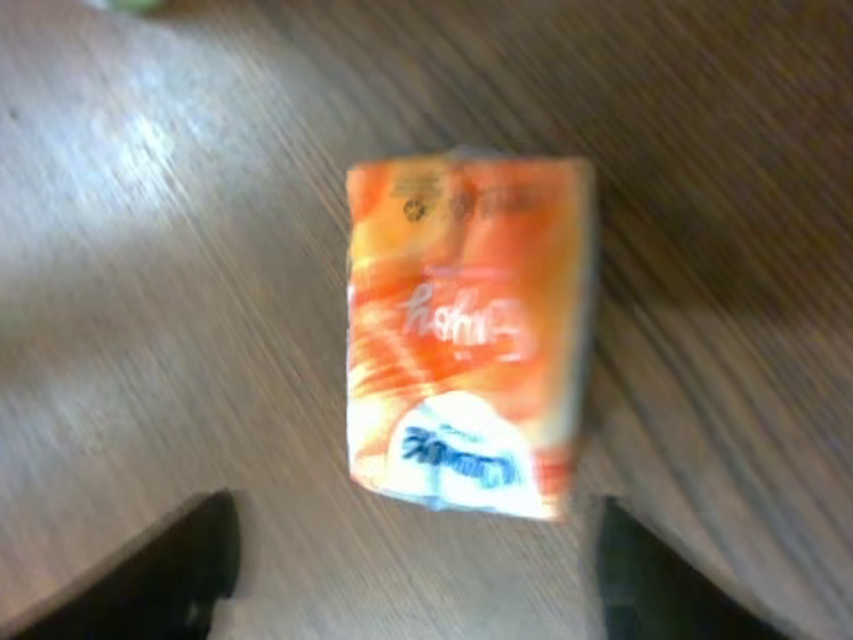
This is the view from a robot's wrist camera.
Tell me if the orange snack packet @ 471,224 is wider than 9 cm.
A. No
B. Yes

A

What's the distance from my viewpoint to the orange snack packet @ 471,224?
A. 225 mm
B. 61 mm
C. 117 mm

C

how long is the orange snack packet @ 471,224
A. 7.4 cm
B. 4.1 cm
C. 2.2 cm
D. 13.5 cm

A

